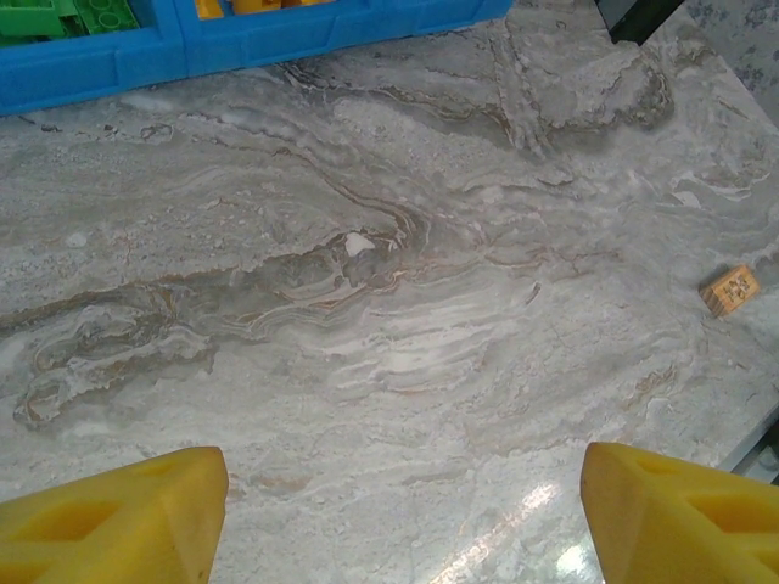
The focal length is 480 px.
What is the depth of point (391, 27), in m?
0.39
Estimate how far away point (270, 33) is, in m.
0.33
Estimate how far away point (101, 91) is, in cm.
30.3
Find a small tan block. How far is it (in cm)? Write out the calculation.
Position in the image: (730, 290)
Opposite edges: (719, 273), (741, 306)
Apparent span = √((741 − 719)² + (306 − 273)²) = 40 px
Actual span ≈ 3.5 cm
Distance from the camera = focal length × actual span / apparent span = 480 × 3.5 / 40 = 42.0 cm
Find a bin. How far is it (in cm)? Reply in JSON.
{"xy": [245, 49], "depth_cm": 33.1}
